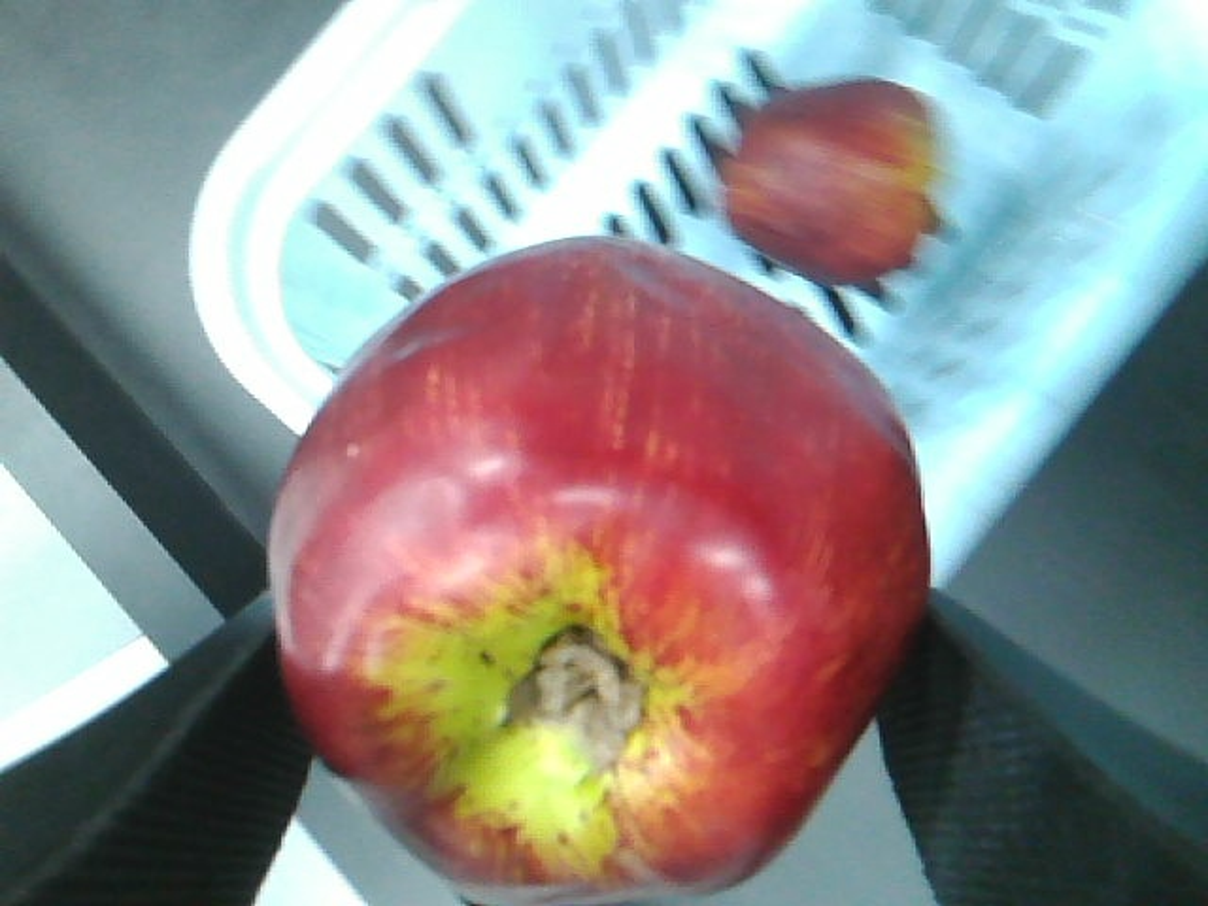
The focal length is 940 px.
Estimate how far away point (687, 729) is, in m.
0.091
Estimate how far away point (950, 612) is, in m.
0.107
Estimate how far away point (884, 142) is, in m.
0.305
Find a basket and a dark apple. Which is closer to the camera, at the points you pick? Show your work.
Basket: at (438, 136), depth ≈ 28.2 cm
Dark apple: at (597, 546), depth ≈ 8.7 cm
Depths: 8.7 < 28.2
Closer: dark apple
